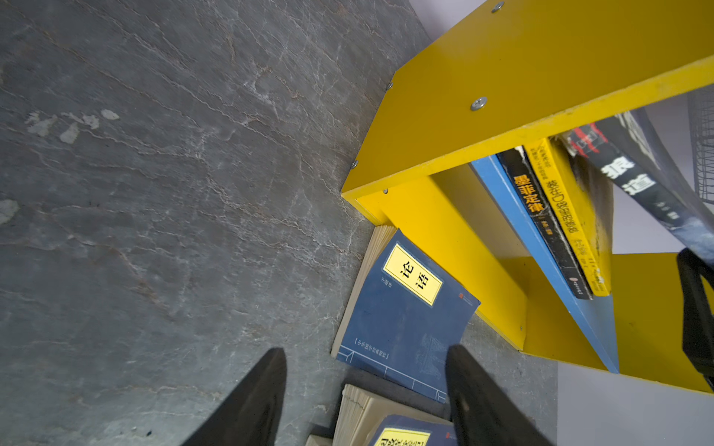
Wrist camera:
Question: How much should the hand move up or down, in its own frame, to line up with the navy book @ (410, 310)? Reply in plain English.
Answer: The up/down move of the end effector in its own frame that lines it up with the navy book @ (410, 310) is 4.9 in down.

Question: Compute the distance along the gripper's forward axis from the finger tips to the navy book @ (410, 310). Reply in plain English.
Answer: Roughly 5.7 in.

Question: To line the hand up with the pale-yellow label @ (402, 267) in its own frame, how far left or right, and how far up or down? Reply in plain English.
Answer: The gripper should go 1.9 in to the right and 3.1 in down.

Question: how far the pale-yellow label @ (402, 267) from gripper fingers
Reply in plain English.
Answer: It's 7.4 in.

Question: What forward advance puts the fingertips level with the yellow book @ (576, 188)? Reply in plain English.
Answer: 4.3 in along the approach axis.

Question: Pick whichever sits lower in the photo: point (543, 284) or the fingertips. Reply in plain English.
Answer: The fingertips are lower in the photo.

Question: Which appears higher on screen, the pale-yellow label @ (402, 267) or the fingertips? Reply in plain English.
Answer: The pale-yellow label @ (402, 267) is higher in the frame.

